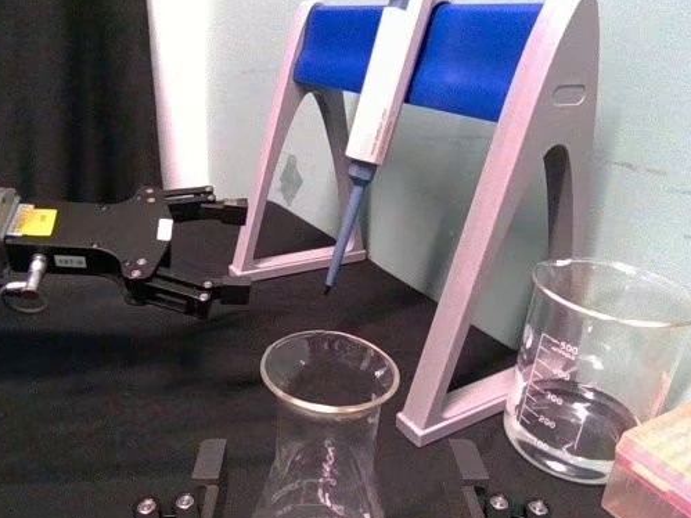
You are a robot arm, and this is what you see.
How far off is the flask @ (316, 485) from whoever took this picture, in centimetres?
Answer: 17.6
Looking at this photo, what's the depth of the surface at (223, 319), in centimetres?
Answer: 49.6
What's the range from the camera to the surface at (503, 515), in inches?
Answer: 5.2
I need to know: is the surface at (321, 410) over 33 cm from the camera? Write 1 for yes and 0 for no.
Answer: 0
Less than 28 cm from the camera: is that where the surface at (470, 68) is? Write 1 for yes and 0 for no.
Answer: 0
